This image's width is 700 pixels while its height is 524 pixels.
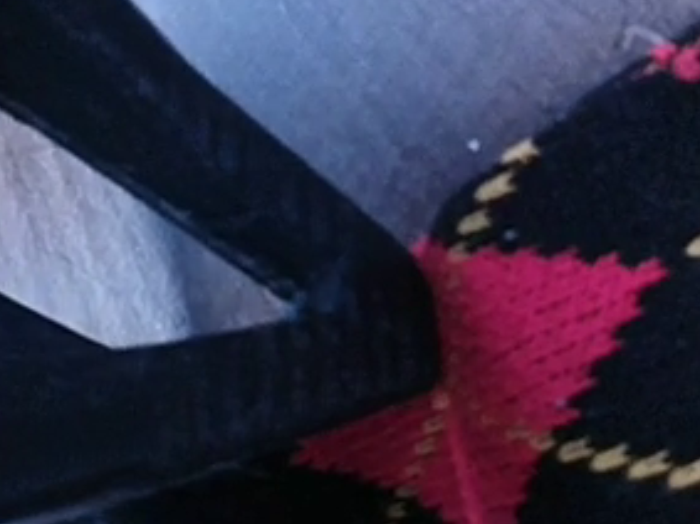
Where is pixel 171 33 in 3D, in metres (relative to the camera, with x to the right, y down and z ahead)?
(-0.029, -0.037, 0.130)

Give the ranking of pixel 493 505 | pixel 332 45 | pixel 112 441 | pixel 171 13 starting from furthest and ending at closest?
pixel 171 13
pixel 332 45
pixel 493 505
pixel 112 441

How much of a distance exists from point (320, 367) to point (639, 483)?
0.03 m

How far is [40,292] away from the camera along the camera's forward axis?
0.601 ft

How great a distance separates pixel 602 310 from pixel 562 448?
1.4cm

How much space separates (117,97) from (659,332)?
50mm

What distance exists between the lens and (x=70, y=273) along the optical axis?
0.552 feet

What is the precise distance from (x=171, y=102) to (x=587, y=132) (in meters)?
0.04

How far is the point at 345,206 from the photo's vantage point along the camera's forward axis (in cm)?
8.3

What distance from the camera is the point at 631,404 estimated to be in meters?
0.07

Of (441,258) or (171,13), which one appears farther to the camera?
(171,13)

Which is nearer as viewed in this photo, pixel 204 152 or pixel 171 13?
pixel 204 152

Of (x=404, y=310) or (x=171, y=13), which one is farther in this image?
(x=171, y=13)

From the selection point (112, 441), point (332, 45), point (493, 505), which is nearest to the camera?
point (112, 441)

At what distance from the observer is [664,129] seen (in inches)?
2.62

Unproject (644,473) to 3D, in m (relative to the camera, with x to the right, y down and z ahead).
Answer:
(0.025, 0.018, 0.067)

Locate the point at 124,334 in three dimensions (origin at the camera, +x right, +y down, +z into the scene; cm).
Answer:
(-4.2, 1.3, 15.1)

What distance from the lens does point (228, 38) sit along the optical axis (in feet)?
0.39

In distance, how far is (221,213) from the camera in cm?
7.6

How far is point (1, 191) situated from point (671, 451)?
17.9 centimetres

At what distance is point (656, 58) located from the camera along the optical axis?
7.0cm

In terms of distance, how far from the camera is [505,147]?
84mm

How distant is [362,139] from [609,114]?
1.41 inches
